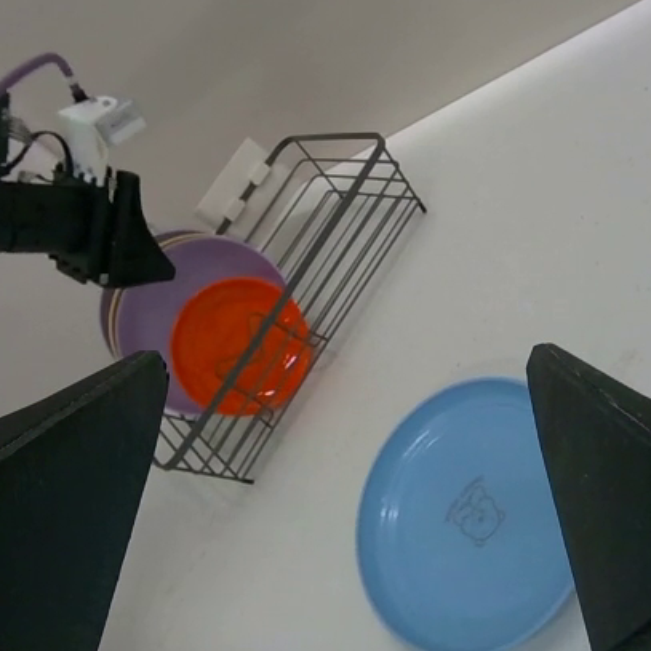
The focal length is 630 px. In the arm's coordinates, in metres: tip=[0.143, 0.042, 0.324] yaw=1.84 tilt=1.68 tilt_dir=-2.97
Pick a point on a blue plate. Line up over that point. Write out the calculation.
Blue plate: at (463, 557)
Spot straight below the gripper: right of the picture
Offset right in the picture ≈ -0.161 m
Offset up in the picture ≈ 0.102 m
Picture right, in the arm's axes = (cos(yaw), sin(yaw)) = (cos(1.84), sin(1.84)) = (-0.266, 0.964)
Picture up, in the arm's axes = (-sin(yaw), cos(yaw)) = (-0.964, -0.266)
Move = offset right · picture right + offset up · picture up = -0.161 · (-0.266, 0.964) + 0.102 · (-0.964, -0.266) = (-0.056, -0.182) m
New position = tip + move = (0.143, 0.042) + (-0.056, -0.182) = (0.087, -0.140) m
Distance to move = √((-0.056)² + (-0.182)²) = 0.190 m
Lined up before the move (within 0.02 m)? 0.190 ≥ 0.02, so no
